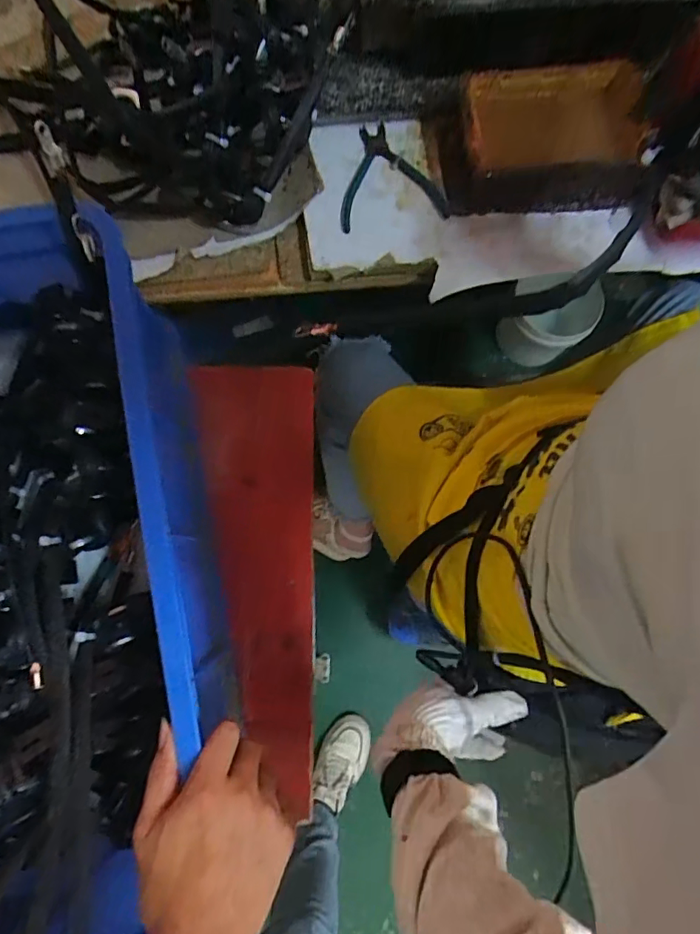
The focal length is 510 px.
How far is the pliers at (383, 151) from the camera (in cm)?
61.1
